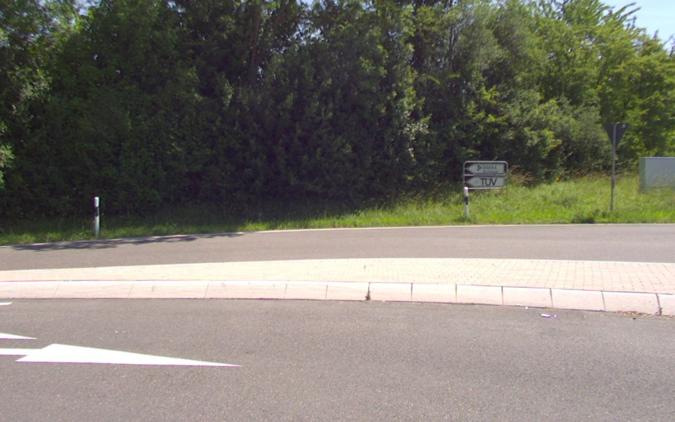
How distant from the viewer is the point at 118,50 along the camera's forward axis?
16992 mm

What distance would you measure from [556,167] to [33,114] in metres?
18.8

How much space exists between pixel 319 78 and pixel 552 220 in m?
8.16

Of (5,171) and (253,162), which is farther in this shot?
(253,162)

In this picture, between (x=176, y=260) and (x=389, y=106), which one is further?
(x=389, y=106)

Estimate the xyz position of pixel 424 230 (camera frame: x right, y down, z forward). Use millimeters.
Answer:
(2267, 474, 14822)

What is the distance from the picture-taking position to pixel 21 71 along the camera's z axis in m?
15.8

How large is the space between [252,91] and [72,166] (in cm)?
607

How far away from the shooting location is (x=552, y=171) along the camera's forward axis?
866 inches

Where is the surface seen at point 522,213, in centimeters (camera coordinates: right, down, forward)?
(560, 6, 1728)

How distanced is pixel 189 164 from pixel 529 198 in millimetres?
11620

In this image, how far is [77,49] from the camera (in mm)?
16390

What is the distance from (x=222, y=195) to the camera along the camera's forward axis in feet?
58.2

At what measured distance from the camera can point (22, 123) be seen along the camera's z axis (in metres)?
15.4

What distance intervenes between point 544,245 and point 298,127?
10.4m

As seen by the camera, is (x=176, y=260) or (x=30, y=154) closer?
(x=176, y=260)

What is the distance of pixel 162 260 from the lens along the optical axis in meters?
10.4

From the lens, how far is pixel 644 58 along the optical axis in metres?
26.0

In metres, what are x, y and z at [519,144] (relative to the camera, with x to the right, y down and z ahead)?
(6.90, -2.47, 21.42)

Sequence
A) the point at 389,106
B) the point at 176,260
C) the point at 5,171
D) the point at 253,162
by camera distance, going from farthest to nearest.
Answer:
the point at 389,106, the point at 253,162, the point at 5,171, the point at 176,260

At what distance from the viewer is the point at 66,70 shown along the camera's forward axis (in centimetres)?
1668

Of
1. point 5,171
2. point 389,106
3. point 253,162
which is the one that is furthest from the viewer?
point 389,106

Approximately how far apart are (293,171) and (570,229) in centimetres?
840
